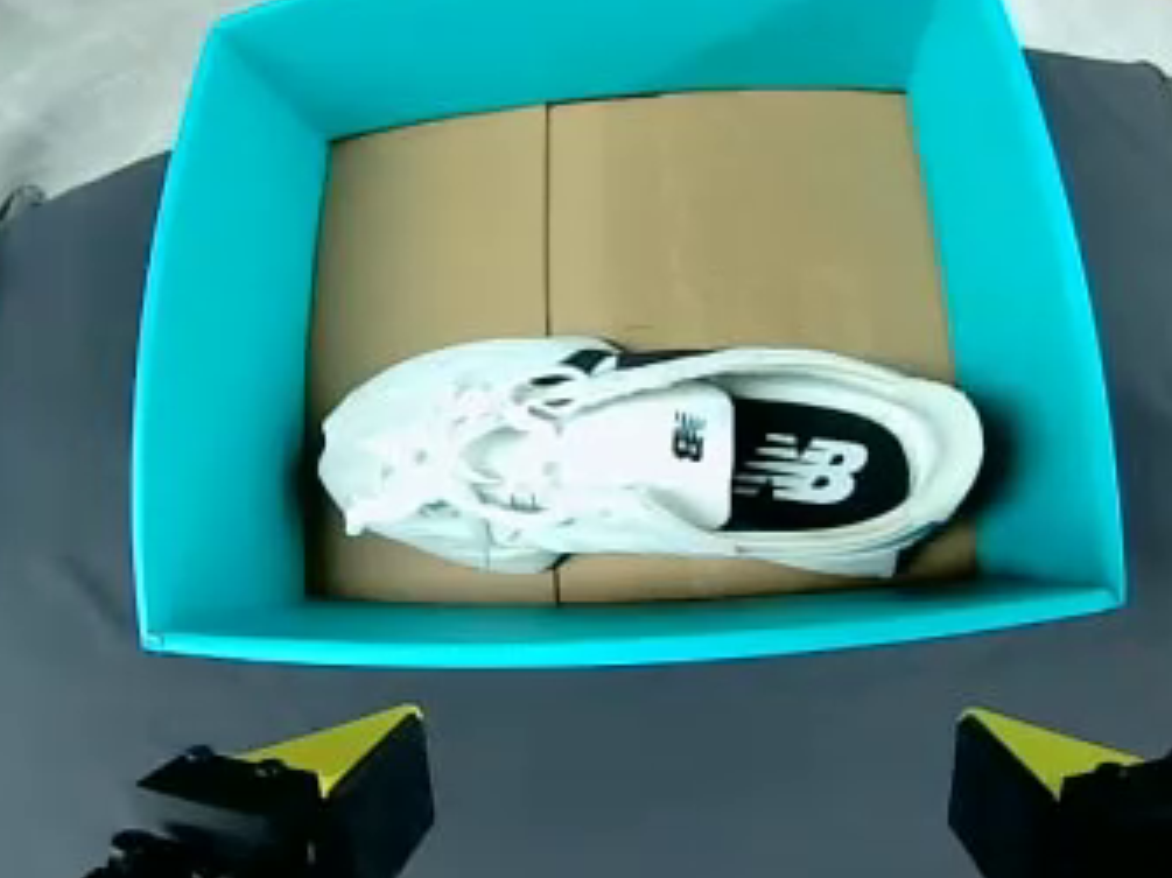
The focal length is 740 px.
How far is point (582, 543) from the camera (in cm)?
27.4
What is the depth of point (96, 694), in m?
0.358
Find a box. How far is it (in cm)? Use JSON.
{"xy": [551, 22], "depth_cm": 31.3}
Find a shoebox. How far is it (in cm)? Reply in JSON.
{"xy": [760, 127], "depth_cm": 38.3}
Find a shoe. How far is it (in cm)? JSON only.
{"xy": [488, 452], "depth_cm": 28.2}
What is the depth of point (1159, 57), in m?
1.237
